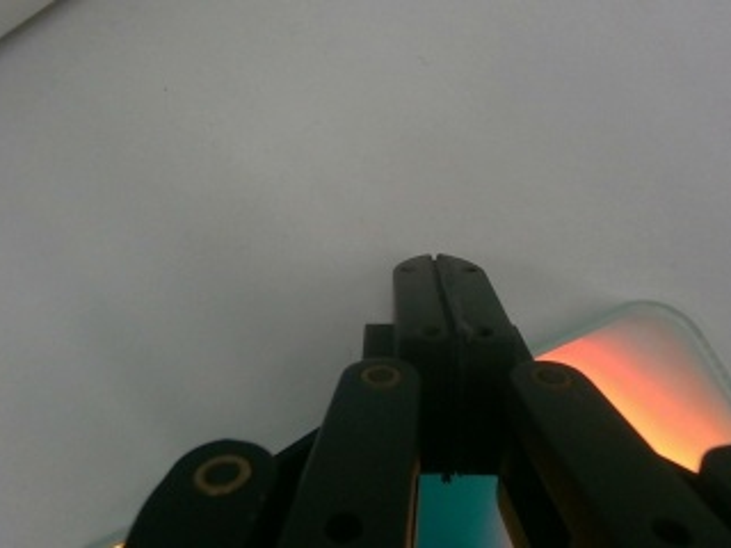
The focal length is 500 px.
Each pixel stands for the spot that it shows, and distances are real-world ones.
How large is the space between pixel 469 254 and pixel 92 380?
0.310 ft

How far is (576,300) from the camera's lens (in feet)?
0.369

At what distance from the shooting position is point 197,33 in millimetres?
138

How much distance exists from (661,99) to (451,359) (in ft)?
0.313

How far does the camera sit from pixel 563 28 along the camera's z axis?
12.8 cm

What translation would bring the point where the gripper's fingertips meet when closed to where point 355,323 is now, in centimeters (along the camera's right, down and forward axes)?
(-1.7, 0.5, 0.5)

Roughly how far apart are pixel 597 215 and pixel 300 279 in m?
0.073

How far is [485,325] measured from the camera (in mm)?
78

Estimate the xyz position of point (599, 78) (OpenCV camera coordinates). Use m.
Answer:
(0.060, -0.050, 0.124)

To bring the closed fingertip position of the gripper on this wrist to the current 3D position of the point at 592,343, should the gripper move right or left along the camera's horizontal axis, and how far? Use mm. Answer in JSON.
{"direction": "right", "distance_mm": 37}

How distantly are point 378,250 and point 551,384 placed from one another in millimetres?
60

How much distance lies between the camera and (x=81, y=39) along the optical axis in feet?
0.463

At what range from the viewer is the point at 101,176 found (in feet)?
0.433

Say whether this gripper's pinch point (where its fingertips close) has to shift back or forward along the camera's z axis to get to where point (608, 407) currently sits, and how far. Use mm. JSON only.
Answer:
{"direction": "back", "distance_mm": 48}

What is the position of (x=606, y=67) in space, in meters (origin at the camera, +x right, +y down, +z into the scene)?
(0.062, -0.053, 0.124)

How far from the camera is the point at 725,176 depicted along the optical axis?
11.5 cm

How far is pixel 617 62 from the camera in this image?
0.124 m

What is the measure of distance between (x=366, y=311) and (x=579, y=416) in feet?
0.204

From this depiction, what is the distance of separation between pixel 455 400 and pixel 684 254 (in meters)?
0.075

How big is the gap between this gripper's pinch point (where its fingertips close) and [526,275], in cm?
2.4

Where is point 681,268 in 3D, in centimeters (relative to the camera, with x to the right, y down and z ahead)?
(7.4, -0.1, 11.1)

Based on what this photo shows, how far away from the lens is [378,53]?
132 millimetres
